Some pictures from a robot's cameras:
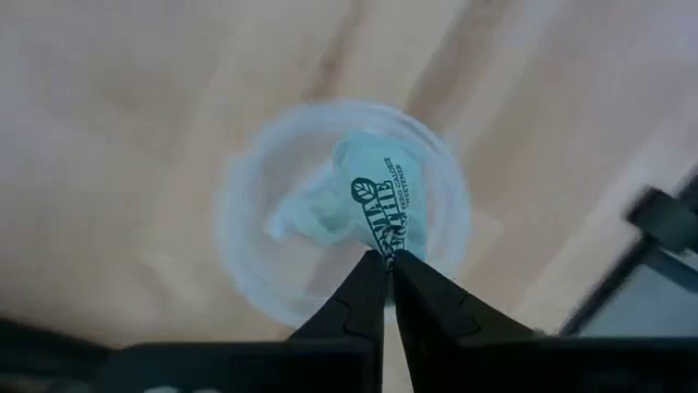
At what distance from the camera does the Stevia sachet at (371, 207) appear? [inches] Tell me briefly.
Its depth is about 4.4 in.
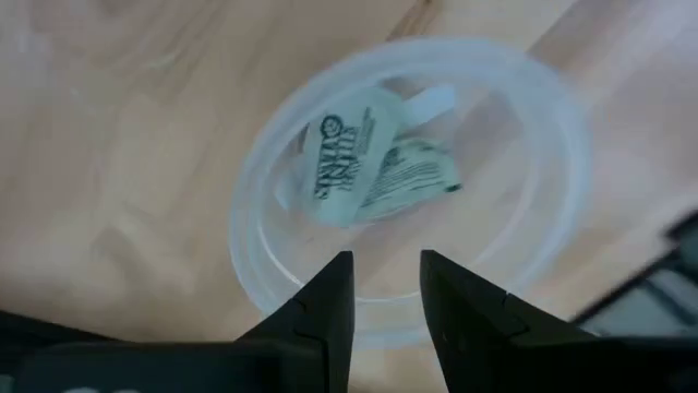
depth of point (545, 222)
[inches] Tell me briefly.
Around 7.5 in.
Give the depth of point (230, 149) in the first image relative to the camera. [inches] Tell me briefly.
Looks like 7.4 in.
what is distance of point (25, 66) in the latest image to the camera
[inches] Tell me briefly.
About 4.3 in from the camera.
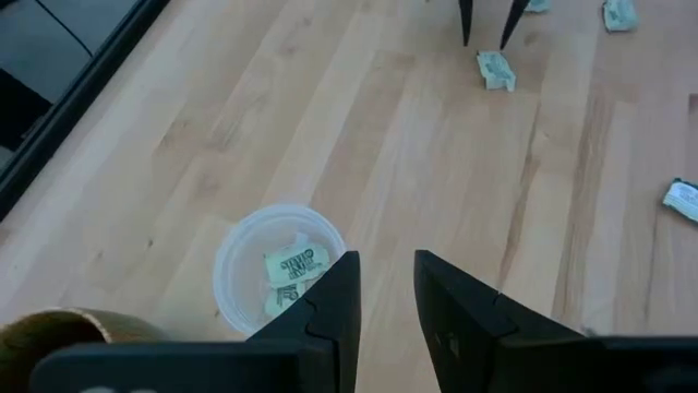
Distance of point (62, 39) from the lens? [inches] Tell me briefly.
About 69.4 in.
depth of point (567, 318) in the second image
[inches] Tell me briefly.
Close to 9.9 in.
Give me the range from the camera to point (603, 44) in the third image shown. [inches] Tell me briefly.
It's 15.6 in away.
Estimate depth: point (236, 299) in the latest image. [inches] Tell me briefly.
Point (236, 299) in the latest image sits about 10.6 in away.
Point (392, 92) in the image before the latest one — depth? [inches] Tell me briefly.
Depth: 5.1 in.
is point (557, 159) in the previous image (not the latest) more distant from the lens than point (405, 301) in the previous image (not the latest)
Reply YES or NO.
NO.
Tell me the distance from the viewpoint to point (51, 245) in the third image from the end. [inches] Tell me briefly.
About 7.8 in from the camera.
